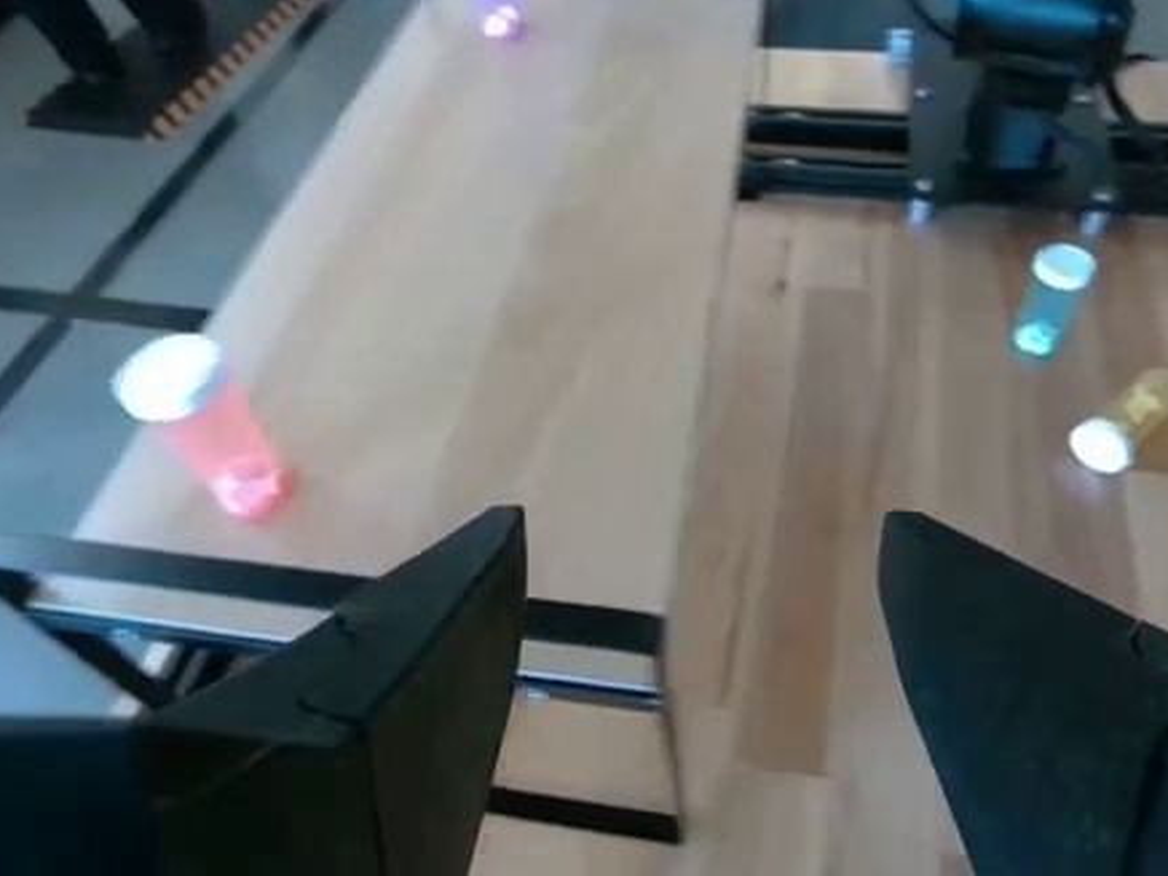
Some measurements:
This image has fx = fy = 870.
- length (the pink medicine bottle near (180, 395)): 7 cm
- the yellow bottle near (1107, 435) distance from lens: 42 cm
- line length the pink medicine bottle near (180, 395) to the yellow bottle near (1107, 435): 40 cm
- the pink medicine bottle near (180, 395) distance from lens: 24 cm
